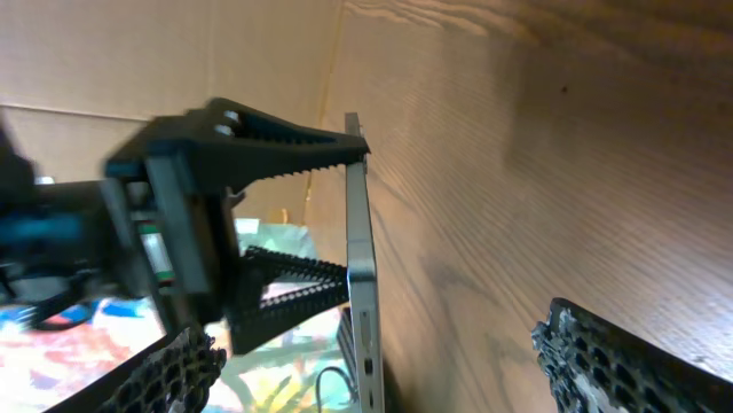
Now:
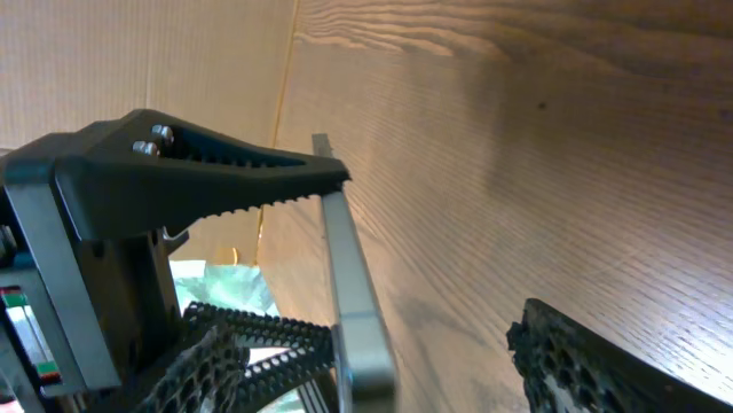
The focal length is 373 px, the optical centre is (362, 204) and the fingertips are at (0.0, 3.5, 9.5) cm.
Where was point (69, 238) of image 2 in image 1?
[181, 191]
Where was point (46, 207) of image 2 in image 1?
[168, 170]
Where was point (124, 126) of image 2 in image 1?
[209, 114]
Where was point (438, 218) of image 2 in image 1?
[465, 189]
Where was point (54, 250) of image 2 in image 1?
[172, 198]
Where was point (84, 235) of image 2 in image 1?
[189, 190]
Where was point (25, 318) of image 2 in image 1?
[156, 241]
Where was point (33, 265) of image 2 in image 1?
[158, 208]
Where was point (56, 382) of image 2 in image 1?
[168, 286]
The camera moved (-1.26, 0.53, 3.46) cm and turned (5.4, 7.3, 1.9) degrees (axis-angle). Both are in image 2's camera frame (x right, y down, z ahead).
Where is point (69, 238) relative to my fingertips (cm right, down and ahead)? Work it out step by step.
In image 1: (181, 191)
Lens distortion: small
Corrected for the turn = (181, 191) rotated by (-5.4, -7.3, -1.9) degrees = (118, 234)
Disparity in x = 118 − 69 = 49 px
Pixels from centre = 118 − 362 = -244 px
Depth = (focal length × move right − pixels from centre × move ahead) / disparity = (373 × (-1.26) − (-244) × 3.46) / 49 = (-469.98 − (-844.24)) / 49 = 374.26 / 49 = 7.6 cm
Right of the camera = (x − centre x) × depth / focal length = (69 − 362) × 7.6 / 373 = -6.0 cm
Down from the camera = (y − centre y) × depth / focal length = (238 − 204) × 7.6 / 373 = 0.7 cm
From the fingertips = (right, down, depth) − fingertips = (-6.0, 0.7, 7.6) − (0.0, 3.5, 9.5) = (-6.0, -2.8, -1.9) cm
Would closing now pinch that exact spot? no
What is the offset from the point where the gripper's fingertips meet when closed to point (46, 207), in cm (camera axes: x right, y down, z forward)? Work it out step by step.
In image 1: (168, 170)
Lens distortion: small
Corrected for the turn = (168, 170) rotated by (-5.4, -7.3, -1.9) degrees = (103, 212)
Disparity in x = 103 − 46 = 57 px
Pixels from centre = 103 − 362 = -259 px
Depth = (focal length × move right − pixels from centre × move ahead) / disparity = (373 × (-1.26) − (-259) × 3.46) / 57 = (-469.98 − (-896.14)) / 57 = 426.16 / 57 = 7.5 cm
Right of the camera = (x − centre x) × depth / focal length = (46 − 362) × 7.5 / 373 = -6.4 cm
Down from the camera = (y − centre y) × depth / focal length = (207 − 204) × 7.5 / 373 = 0.1 cm
From the fingertips = (right, down, depth) − fingertips = (-6.4, 0.1, 7.5) − (0.0, 3.5, 9.5) = (-6.4, -3.4, -2.0) cm
Would closing now pinch that exact spot? no
